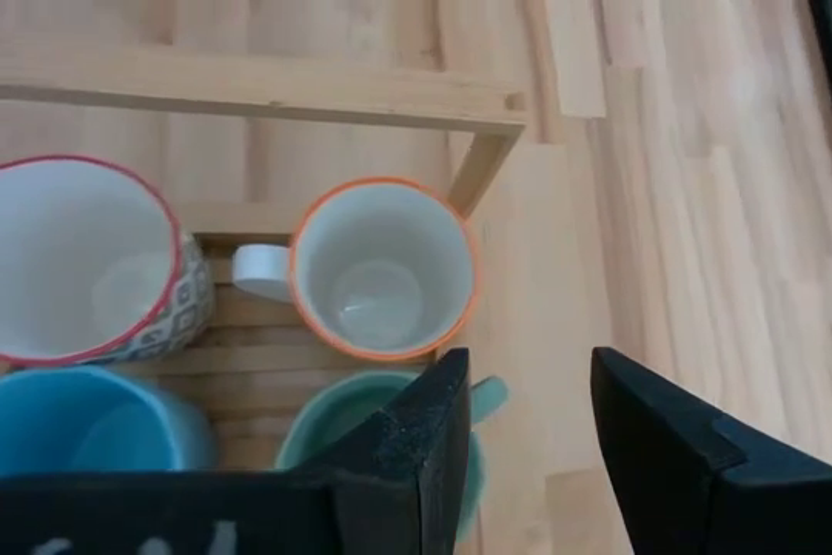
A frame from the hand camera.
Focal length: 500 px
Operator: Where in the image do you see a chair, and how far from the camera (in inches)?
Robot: no chair in this image
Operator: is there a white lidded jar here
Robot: nope
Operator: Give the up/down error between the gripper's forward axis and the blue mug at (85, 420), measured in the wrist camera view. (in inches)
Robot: 4.0 down
